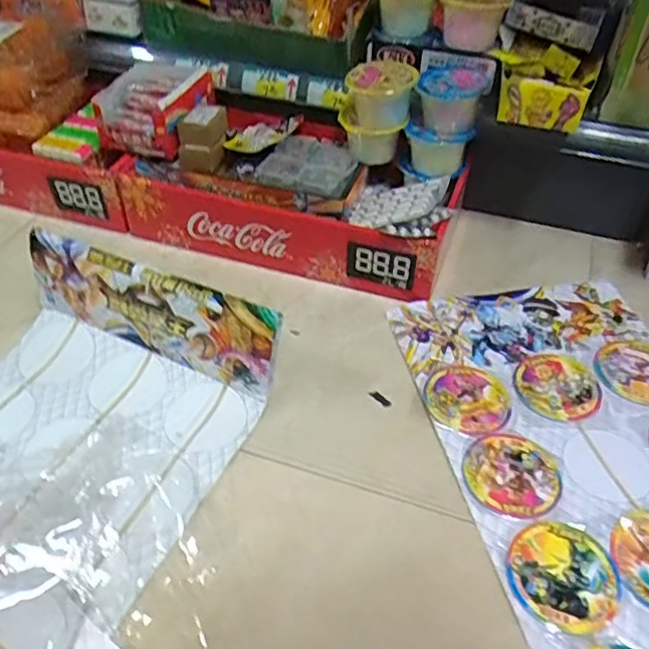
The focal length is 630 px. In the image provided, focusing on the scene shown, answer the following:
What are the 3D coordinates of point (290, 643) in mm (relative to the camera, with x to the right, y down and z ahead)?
(-28, 268, 526)

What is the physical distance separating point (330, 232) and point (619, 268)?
0.44 metres

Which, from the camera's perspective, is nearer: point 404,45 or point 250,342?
point 250,342

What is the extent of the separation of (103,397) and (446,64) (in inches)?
24.39

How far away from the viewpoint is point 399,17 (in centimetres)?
86.5

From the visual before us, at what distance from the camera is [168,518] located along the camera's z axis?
23.09 inches

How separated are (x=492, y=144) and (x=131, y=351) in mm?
555

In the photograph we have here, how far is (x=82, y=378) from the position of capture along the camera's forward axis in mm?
731

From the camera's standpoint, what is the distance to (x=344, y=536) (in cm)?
60.0

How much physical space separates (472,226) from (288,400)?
0.45 meters

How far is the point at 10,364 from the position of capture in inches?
29.40

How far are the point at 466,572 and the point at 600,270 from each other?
1.862 feet

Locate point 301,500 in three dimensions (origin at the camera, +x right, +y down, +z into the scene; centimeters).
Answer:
(-2.3, 17.6, 62.6)

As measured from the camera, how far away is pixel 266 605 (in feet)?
1.79

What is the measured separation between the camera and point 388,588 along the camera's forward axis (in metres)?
0.57

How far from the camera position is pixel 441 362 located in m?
0.74

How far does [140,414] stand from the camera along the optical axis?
692mm

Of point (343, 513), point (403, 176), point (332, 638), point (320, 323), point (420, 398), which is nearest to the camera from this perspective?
point (332, 638)

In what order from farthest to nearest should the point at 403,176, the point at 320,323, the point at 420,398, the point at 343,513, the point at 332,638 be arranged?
1. the point at 403,176
2. the point at 320,323
3. the point at 420,398
4. the point at 343,513
5. the point at 332,638

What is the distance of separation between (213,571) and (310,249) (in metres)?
0.42

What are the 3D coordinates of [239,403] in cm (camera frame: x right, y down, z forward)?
(-9.4, 8.8, 69.6)

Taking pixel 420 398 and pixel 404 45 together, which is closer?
pixel 420 398

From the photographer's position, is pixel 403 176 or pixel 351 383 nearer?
pixel 351 383
